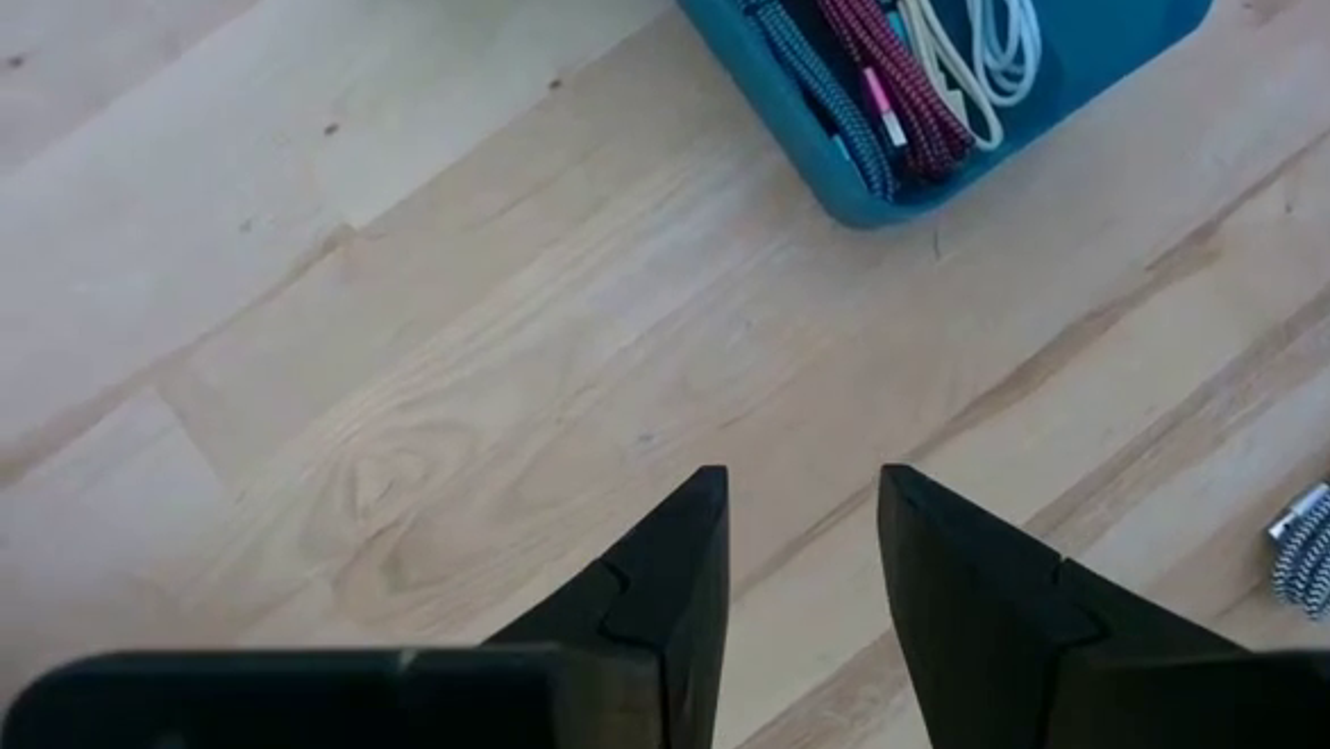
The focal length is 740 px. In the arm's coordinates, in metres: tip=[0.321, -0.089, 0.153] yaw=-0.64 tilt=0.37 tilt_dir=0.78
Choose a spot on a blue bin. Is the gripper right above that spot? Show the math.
Blue bin: pixel (1135, 17)
Spot straight below the gripper: (736, 423)
Error right in the picture ≈ 0.129 m
Error up in the picture ≈ 0.136 m
Picture right, in the arm's axes = (cos(yaw), sin(yaw)) = (cos(-0.64), sin(-0.64)) = (0.802, -0.597)
Picture up, in the arm's axes = (-sin(yaw), cos(yaw)) = (0.597, 0.802)
Move = error right × picture right + error up × picture up = 0.129 × (0.802, -0.597) + 0.136 × (0.597, 0.802) = (0.185, 0.032) m
Goal = tip + move = (0.321, -0.089) + (0.185, 0.032) = (0.506, -0.057) m
Length of the move = √(0.185² + 0.032²) = 0.188 m
Lined up (within 0.02 m)? 0.188 ≥ 0.02, so no
